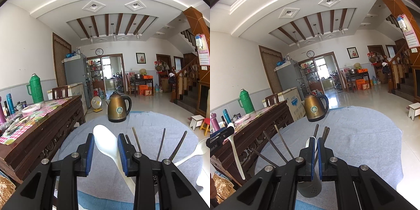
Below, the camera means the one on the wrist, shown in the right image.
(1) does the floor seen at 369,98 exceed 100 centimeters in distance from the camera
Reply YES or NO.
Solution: YES
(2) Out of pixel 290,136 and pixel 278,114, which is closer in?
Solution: pixel 290,136
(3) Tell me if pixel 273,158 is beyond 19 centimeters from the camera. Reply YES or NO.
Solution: YES
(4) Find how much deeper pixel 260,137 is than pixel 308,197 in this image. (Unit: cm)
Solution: approx. 43.3 centimeters
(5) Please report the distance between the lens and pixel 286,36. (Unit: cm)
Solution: approx. 278.1 centimeters
